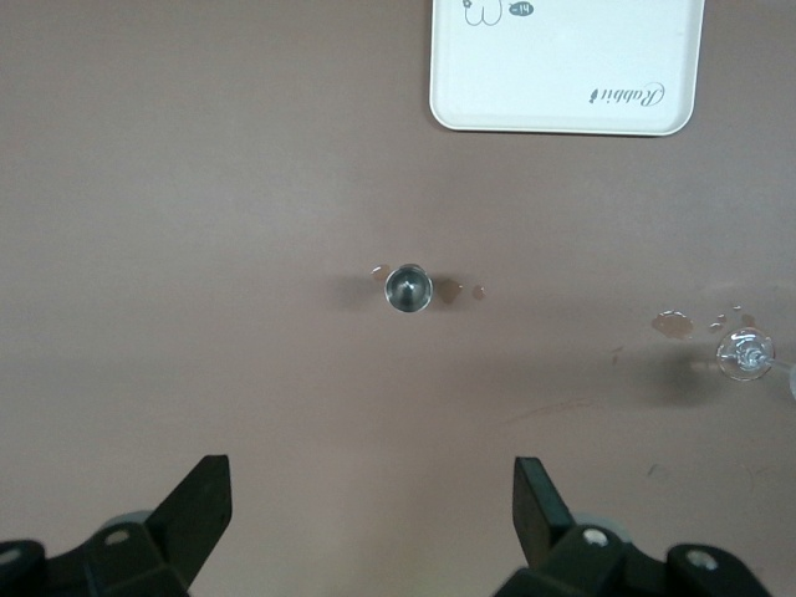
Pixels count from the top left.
1. Let's figure out how wide the shiny metal jigger @ (407, 286) is.
5.7 cm
2. In this picture, how far from the camera is the shiny metal jigger @ (407, 286)?
56.6 cm
